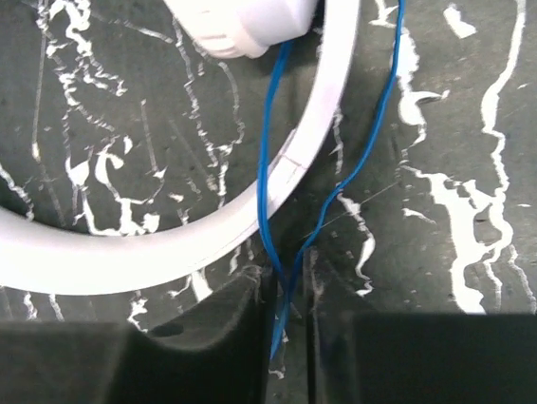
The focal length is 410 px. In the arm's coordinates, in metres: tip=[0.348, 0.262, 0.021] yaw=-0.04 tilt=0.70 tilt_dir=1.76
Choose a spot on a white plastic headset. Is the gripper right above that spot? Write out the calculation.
White plastic headset: at (28, 256)
Spot straight below the gripper: (291, 252)
Offset right in the picture ≈ -0.094 m
Offset up in the picture ≈ -0.001 m
Picture right, in the arm's axes = (cos(yaw), sin(yaw)) = (cos(-0.04), sin(-0.04)) = (0.999, -0.040)
Picture up, in the arm's axes = (-sin(yaw), cos(yaw)) = (0.040, 0.999)
Move = offset right × picture right + offset up × picture up = -0.094 × (0.999, -0.040) + (-0.001) × (0.040, 0.999) = (-0.094, 0.003) m
Goal = tip + move = (0.348, 0.262) + (-0.094, 0.003) = (0.254, 0.265) m
Length of the move = √((-0.094)² + 0.003²) = 0.094 m
Lined up (within 0.02 m)? 0.094 ≥ 0.02, so no
